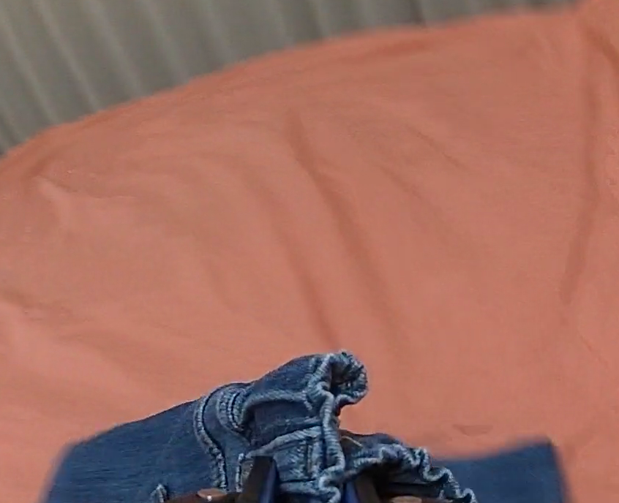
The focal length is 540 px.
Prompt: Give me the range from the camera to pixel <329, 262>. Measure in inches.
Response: 17.9 in.

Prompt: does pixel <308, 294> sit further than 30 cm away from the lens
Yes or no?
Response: Yes.

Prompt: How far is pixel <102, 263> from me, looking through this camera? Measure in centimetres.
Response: 57.8 cm.

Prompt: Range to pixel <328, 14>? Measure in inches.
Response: 50.0 in.

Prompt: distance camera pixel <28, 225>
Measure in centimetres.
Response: 72.5 cm.

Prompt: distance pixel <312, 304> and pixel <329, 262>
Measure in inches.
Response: 1.8 in.

